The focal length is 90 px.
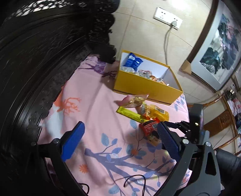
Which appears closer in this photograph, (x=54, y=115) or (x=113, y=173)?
(x=113, y=173)

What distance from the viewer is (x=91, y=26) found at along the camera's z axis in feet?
1.27

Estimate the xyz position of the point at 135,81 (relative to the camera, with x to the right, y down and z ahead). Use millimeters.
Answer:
(59, -58, 360)

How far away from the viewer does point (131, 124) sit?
0.34m

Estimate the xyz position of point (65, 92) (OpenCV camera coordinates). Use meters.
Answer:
(-0.223, -0.013, 0.327)

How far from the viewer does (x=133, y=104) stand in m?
0.36

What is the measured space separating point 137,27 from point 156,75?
34.5 centimetres

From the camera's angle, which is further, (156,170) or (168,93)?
(168,93)

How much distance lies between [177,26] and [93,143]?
72.5 cm

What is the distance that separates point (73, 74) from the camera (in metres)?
0.41

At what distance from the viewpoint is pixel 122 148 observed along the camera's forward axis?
0.28 m

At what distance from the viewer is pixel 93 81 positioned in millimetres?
428

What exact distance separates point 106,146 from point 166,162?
0.25 metres

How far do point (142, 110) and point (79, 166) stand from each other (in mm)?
308

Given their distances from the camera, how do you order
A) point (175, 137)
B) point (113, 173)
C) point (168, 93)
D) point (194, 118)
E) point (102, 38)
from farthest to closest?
1. point (102, 38)
2. point (168, 93)
3. point (113, 173)
4. point (194, 118)
5. point (175, 137)

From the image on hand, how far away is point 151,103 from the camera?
43.7 centimetres

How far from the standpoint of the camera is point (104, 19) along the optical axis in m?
0.36
